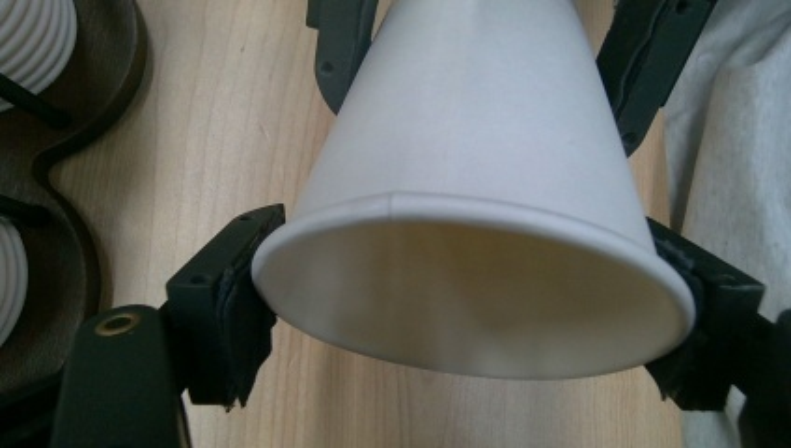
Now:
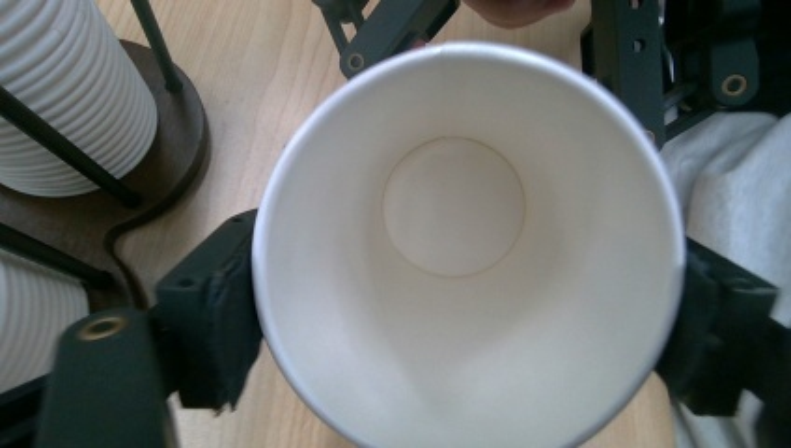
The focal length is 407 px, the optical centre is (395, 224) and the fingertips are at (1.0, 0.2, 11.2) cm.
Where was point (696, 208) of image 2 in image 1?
[716, 108]
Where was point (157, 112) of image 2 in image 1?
[76, 12]
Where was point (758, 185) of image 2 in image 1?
[787, 77]
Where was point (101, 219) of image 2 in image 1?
[24, 144]
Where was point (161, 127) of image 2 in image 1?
[83, 29]
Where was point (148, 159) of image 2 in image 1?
[71, 68]
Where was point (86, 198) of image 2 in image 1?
[1, 120]
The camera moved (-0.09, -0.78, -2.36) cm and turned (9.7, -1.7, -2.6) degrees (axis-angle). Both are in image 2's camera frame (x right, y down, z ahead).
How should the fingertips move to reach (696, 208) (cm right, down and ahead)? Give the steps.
In image 1: (716, 108)
Lens distortion: small
Without the rotation = (716, 108) rotated by (-9.7, 1.7, 2.6) degrees = (729, 192)
Shift in x = 729 − 696 = 33 px
Pixels from centre = 729 − 395 = 334 px
Depth = (focal length × move right − pixels from centre × move ahead) ÷ shift = (407 × (-0.09) − 334 × (-2.36)) ÷ 33 = (-36.63 − (-788.24)) ÷ 33 = 751.61 ÷ 33 = 22.8 cm
Right of the camera ≈ 17.1 cm
Down from the camera ≈ -0.9 cm
Offset = (right, down, depth) − fingertips = (17.1, -0.9, 22.8) − (1.0, 0.2, 11.2) = (16.1, -1.1, 11.6) cm
If I closed now, would that point be between the fingertips? no
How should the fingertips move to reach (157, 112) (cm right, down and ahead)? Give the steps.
In image 1: (76, 12)
Lens distortion: small
Without the rotation = (76, 12) rotated by (-9.7, 1.7, 2.6) degrees = (124, 84)
Shift in x = 124 − 157 = -33 px
Pixels from centre = 124 − 395 = -271 px
Depth = (focal length × move right − pixels from centre × move ahead) ÷ shift = (407 × (-0.09) − (-271) × (-2.36)) ÷ (-33) = (-36.63 − 639.56) ÷ (-33) = -676.19 ÷ (-33) = 20.5 cm
Right of the camera = (x − centre x) × depth ÷ focal length = (157 − 395) × 20.5 ÷ 407 = -12.0 cm
Down from the camera = (y − centre y) × depth ÷ focal length = (112 − 224) × 20.5 ÷ 407 = -5.6 cm
Offset = (right, down, depth) − fingertips = (-12.0, -5.6, 20.5) − (1.0, 0.2, 11.2) = (-13.0, -5.8, 9.3) cm
If I closed now, would that point be between the fingertips? no
